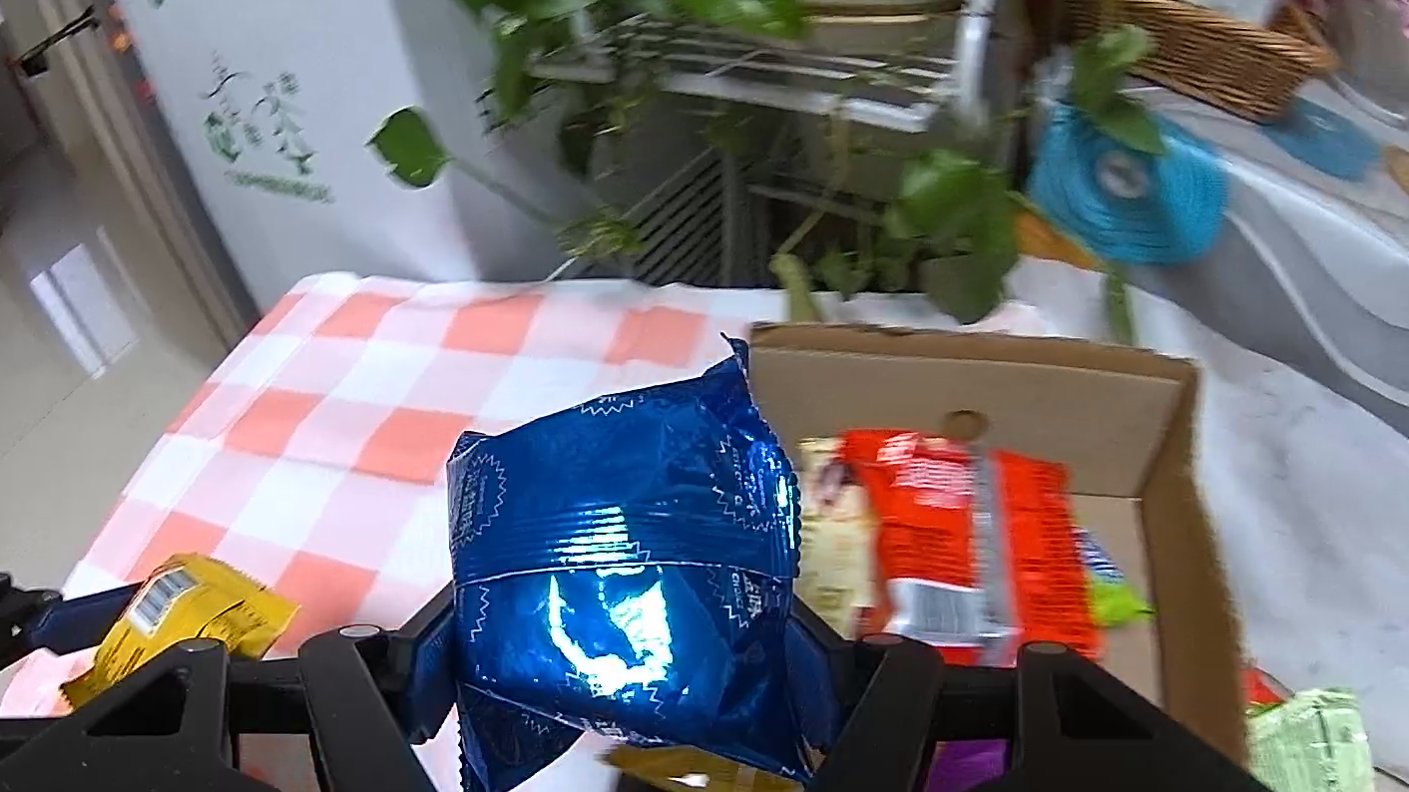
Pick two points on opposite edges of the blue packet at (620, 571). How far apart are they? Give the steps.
Actual span ≈ 5.9 cm
Opposite edges: (454, 585), (796, 557)
Apparent span = √((796 − 454)² + (585 − 557)²) = 343 px
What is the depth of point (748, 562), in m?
0.118
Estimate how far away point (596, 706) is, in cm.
10.6
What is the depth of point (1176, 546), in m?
0.235
